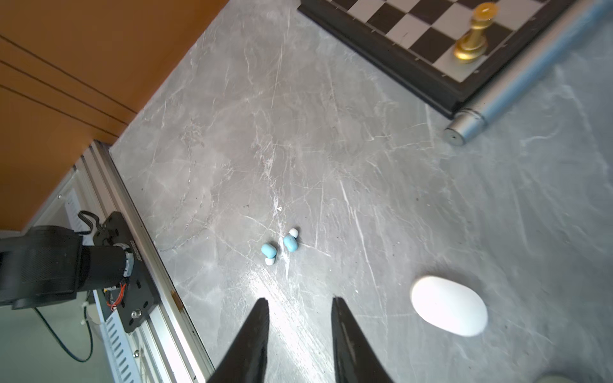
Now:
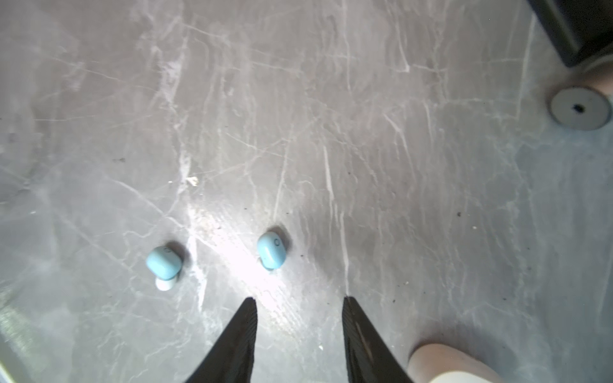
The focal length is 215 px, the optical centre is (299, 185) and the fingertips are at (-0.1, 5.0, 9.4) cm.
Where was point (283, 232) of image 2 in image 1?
[326, 226]
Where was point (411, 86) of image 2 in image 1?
[376, 145]
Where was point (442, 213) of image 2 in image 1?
[407, 200]
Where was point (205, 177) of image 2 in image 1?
[285, 206]
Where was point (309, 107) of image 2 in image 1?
[330, 164]
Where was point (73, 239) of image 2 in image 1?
[224, 249]
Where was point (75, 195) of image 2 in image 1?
[226, 226]
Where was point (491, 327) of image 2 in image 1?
[458, 262]
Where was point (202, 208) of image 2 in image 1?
[285, 221]
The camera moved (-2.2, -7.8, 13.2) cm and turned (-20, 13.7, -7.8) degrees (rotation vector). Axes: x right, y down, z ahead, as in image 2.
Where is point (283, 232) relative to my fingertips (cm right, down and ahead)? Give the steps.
Match in image 1: (326, 226)
Lens distortion: small
Corrected for the turn = (326, 226) rotated by (20, -13.7, 7.8) degrees = (273, 150)
Shift in y = 150 - 232 = -82 px
Pixels from centre = 150 - 185 = -35 px
Depth = (focal length × move down - pixels from centre × move ahead) / shift = (215 × (-7.8) - (-35) × 13.2) / (-82) = (-1677 - (-462)) / (-82) = -1215 / (-82) = 14.8 cm
Right of the camera ≈ -1.1 cm
Down from the camera ≈ 3.1 cm
Offset = (right, down, depth) - fingertips = (-1.1, 3.1, 14.8) - (-0.1, 5.0, 9.4) = (-1.0, -1.9, 5.4) cm
Between the fingers? no
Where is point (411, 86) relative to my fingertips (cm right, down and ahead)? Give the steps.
Match in image 1: (376, 145)
Lens distortion: small
Corrected for the turn = (376, 145) rotated by (20, -13.7, 7.8) degrees = (338, 72)
Shift in x = 338 - 411 = -73 px
Pixels from centre = 338 - 299 = 39 px
Depth = (focal length × move right - pixels from centre × move ahead) / shift = (215 × (-2.2) - 39 × 13.2) / (-73) = (-473 - 514.8) / (-73) = -987.8 / (-73) = 13.5 cm
Right of the camera ≈ 7.1 cm
Down from the camera ≈ -5.8 cm
Offset = (right, down, depth) - fingertips = (7.1, -5.8, 13.5) - (-0.1, 5.0, 9.4) = (7.2, -10.8, 4.1) cm
Between the fingers? no
